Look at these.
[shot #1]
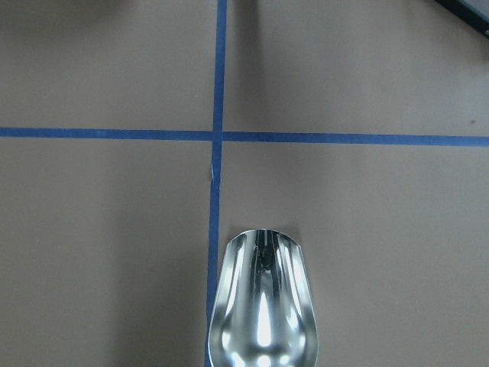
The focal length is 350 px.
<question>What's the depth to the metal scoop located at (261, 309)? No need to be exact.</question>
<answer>It's 0.33 metres away.</answer>
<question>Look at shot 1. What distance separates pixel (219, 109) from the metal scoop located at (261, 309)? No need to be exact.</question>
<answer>About 0.20 metres.</answer>
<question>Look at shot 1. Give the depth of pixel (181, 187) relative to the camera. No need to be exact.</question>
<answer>Pixel (181, 187) sits about 0.36 metres away.</answer>
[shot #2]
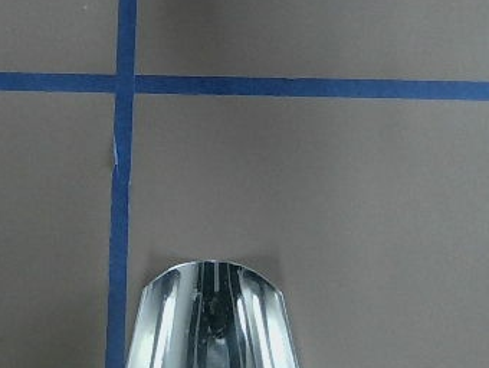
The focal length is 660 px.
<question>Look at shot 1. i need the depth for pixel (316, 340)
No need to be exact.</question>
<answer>The camera is 0.33 metres from pixel (316, 340).</answer>
